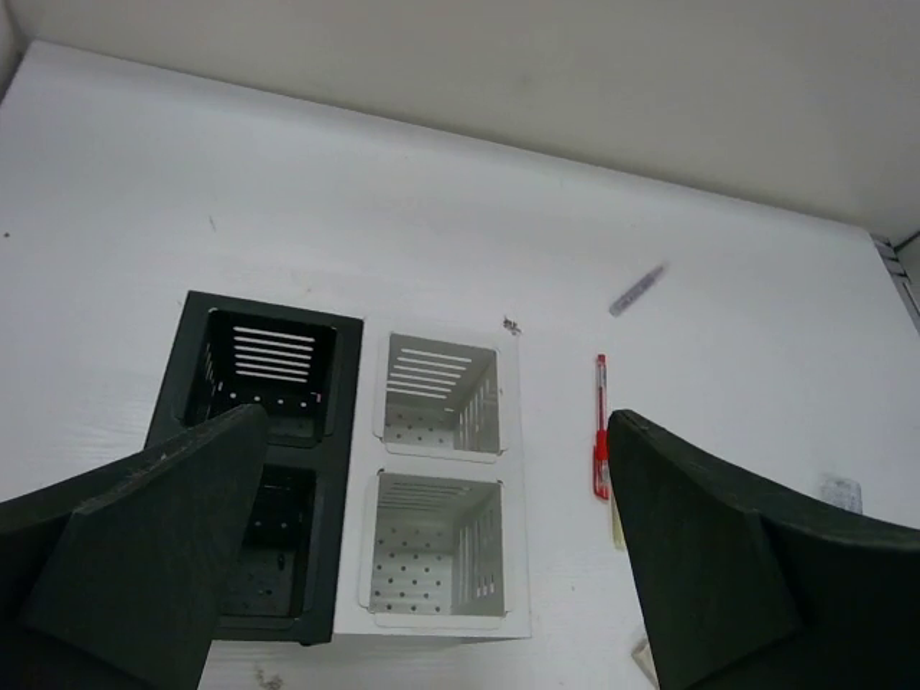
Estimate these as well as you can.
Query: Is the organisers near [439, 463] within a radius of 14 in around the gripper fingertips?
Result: Yes
